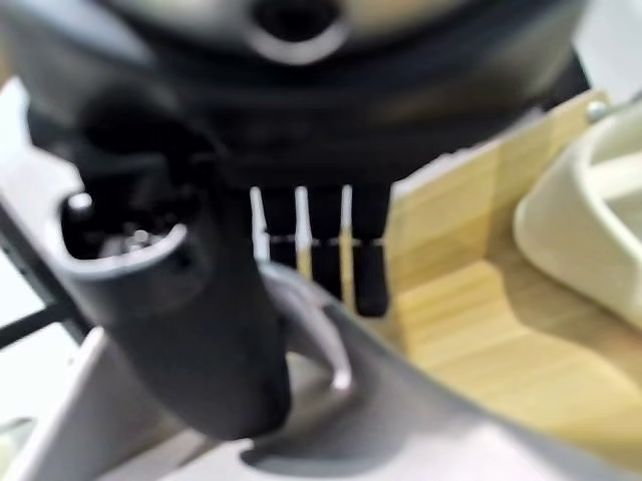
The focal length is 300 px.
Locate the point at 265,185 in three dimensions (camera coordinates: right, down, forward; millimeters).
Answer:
(-12, -14, 67)

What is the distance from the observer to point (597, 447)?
0.378 feet

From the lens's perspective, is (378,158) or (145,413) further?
(145,413)

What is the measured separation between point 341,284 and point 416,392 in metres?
0.058

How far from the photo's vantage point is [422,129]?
5.3 centimetres

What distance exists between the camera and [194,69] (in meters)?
0.043

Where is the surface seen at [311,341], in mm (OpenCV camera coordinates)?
(-3, 31, 102)

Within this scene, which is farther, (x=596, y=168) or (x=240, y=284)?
(x=596, y=168)

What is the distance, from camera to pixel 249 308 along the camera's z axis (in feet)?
0.229

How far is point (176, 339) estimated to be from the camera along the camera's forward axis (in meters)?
0.062

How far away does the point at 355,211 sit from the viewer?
0.124 meters

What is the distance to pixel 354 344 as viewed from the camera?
0.098 metres

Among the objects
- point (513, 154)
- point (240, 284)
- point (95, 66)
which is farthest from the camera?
point (513, 154)

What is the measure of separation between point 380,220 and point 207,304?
8.2 cm

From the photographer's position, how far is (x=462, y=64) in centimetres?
4.4

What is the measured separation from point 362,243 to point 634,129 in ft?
0.437

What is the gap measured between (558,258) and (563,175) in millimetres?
45

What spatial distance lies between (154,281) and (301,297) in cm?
4.7

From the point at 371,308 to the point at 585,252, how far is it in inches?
3.79

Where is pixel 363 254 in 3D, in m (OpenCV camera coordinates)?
(0.018, 0.002, 0.129)

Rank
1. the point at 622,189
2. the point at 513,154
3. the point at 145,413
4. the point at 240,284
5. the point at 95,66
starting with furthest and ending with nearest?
1. the point at 513,154
2. the point at 622,189
3. the point at 145,413
4. the point at 240,284
5. the point at 95,66

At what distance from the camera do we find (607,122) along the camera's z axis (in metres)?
0.129

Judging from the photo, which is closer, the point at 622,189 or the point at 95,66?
the point at 95,66
